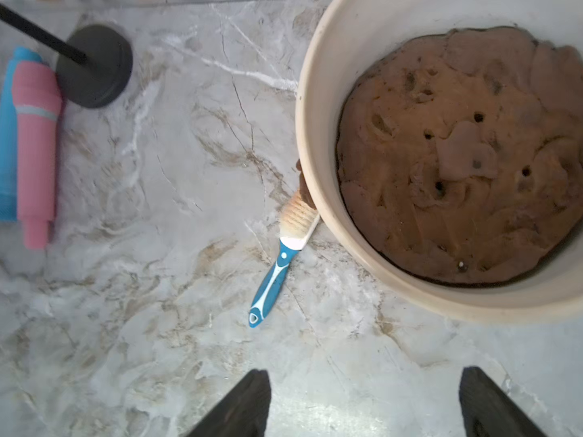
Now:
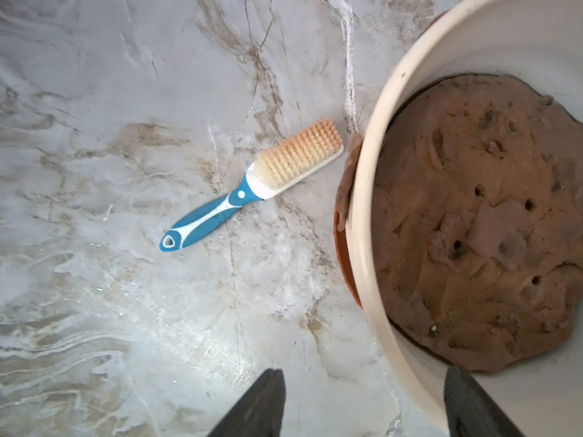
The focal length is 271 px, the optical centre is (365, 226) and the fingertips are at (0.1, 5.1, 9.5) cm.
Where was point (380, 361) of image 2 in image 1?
[460, 331]
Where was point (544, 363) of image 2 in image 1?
[581, 236]
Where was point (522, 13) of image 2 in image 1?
[370, 1]
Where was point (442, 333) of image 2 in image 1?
[470, 263]
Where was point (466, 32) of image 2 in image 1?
[339, 42]
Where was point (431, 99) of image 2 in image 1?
[355, 98]
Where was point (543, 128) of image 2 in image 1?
[457, 55]
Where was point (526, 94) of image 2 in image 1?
[430, 42]
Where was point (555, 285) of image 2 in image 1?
[546, 164]
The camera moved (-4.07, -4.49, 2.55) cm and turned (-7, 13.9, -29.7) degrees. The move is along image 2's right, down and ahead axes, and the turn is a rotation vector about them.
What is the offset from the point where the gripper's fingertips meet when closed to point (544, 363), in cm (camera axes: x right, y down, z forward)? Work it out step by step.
Same point in image 1: (581, 236)
Lens distortion: small, but non-square pixels can throw off triangulation
Depth ≈ 18.1 cm
Right of the camera ≈ 12.0 cm
Down from the camera ≈ 8.5 cm
From the fingertips = (right, down, depth) - fingertips = (12.0, 8.5, 18.1) - (0.1, 5.1, 9.5) = (11.9, 3.4, 8.6) cm
Between the fingers? no
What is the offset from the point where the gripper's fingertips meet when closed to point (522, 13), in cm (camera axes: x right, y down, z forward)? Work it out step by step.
Same point in image 1: (370, 1)
Lens distortion: small, but non-square pixels can throw off triangulation
Depth ≈ 12.7 cm
Right of the camera ≈ 7.4 cm
Down from the camera ≈ -9.3 cm
From the fingertips = (right, down, depth) - fingertips = (7.4, -9.3, 12.7) - (0.1, 5.1, 9.5) = (7.3, -14.4, 3.2) cm
Between the fingers? no
